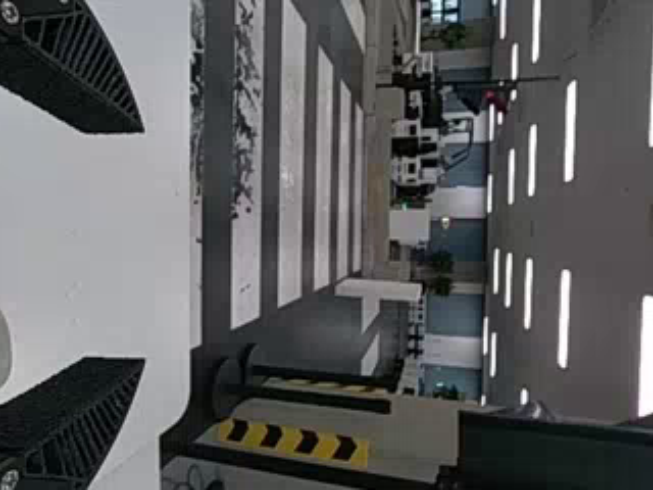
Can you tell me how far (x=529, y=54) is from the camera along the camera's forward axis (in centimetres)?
826.8

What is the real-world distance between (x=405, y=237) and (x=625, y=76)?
4.867 meters

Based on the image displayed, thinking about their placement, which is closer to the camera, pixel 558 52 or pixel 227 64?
pixel 227 64

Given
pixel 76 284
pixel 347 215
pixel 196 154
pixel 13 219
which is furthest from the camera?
pixel 347 215

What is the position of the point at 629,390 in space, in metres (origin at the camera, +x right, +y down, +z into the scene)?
(2.570, 1.243, 3.903)

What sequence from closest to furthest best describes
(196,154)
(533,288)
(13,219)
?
(13,219) < (196,154) < (533,288)

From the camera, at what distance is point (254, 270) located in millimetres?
2731

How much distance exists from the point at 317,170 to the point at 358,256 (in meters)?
2.366

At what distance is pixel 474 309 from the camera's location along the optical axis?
12978 millimetres

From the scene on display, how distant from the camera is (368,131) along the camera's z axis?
6.642 m

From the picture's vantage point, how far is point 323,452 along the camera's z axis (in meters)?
2.157

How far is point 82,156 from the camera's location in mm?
434

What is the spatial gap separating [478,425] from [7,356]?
1.391m

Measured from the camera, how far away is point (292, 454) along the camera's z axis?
217.9cm

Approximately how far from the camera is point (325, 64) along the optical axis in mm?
4246

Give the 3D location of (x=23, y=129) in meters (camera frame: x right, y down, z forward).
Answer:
(-0.265, -0.101, 0.369)

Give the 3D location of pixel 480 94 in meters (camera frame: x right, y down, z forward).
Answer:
(2.091, -2.052, 6.152)

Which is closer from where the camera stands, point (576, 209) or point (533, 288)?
point (576, 209)

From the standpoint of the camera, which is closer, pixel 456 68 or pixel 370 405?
pixel 370 405

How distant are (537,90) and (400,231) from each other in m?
3.354

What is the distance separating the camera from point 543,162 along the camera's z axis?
7200mm

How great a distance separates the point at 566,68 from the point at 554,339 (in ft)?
12.178

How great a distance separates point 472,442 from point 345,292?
3.662 metres
